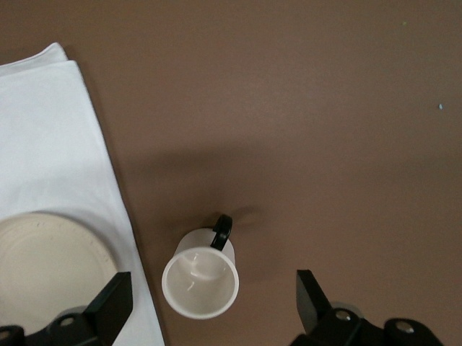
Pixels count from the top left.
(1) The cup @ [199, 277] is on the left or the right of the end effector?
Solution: Left.
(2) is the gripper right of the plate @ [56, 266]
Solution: Yes.
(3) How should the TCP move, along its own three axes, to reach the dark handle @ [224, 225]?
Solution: Right: 0.1 cm, then down: 3.4 cm, then forward: 21.2 cm.
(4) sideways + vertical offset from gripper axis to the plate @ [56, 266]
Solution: Left: 25.1 cm, then down: 10.7 cm.
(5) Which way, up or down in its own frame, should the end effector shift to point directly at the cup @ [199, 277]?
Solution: Down.
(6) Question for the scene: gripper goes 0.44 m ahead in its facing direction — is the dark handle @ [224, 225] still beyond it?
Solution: No.
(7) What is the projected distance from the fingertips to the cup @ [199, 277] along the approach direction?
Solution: About 24.9 cm.
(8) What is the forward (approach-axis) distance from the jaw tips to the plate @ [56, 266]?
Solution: About 24.3 cm.
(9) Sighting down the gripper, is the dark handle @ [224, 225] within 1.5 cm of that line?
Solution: No.
